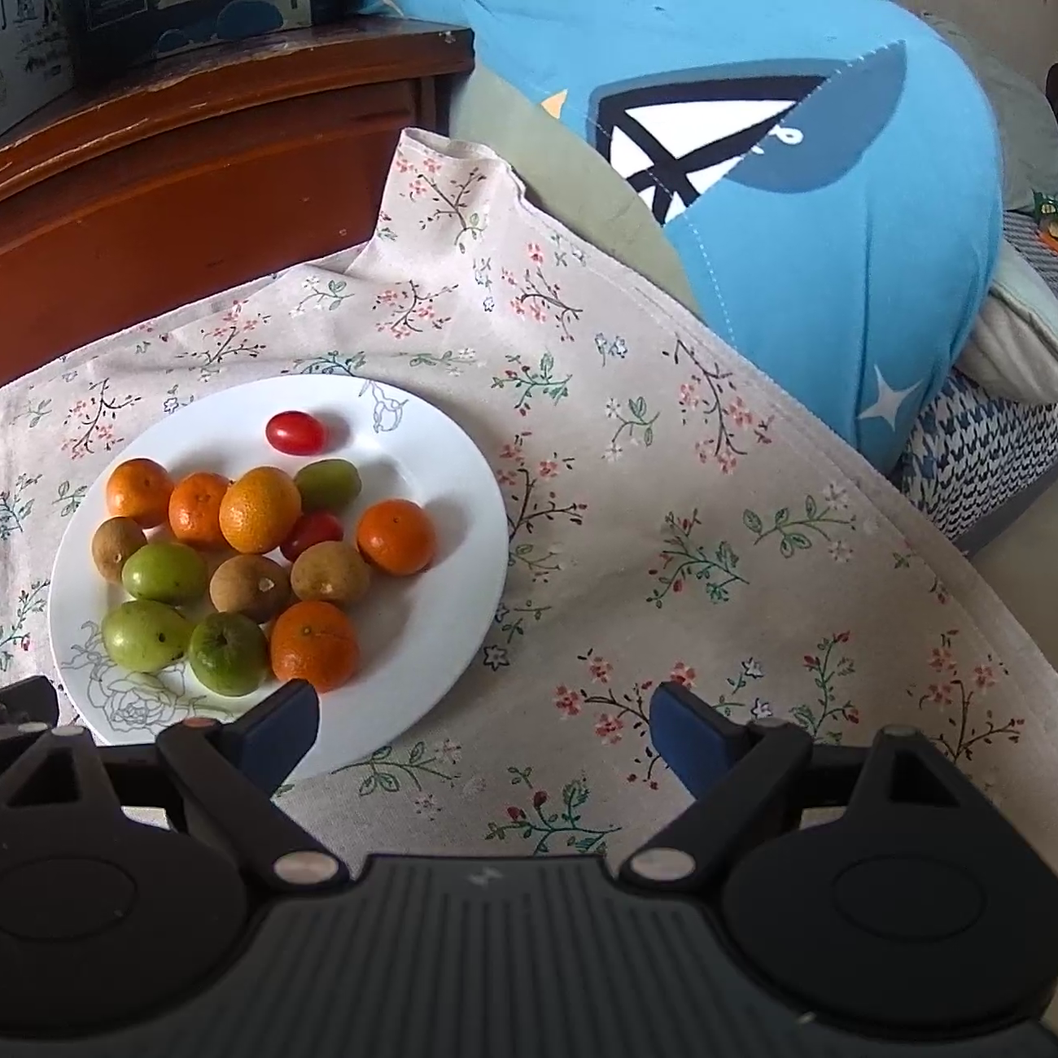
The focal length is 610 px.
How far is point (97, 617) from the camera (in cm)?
21.9
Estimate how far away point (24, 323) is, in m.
0.284
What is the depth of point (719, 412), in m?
0.213
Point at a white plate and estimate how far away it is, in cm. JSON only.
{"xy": [421, 626], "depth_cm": 22.2}
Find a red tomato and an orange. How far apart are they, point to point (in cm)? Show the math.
Red tomato: pixel (317, 526), depth ≈ 23.4 cm
Orange: pixel (312, 637), depth ≈ 19.6 cm
Difference in the image plane ≈ 3.9 cm
Depth difference = 23.4 − 19.6 = 3.8 cm
Total distance = √(difference in the image plane² + depth difference²) = √(3.9² + 3.8²) = 5.4 cm
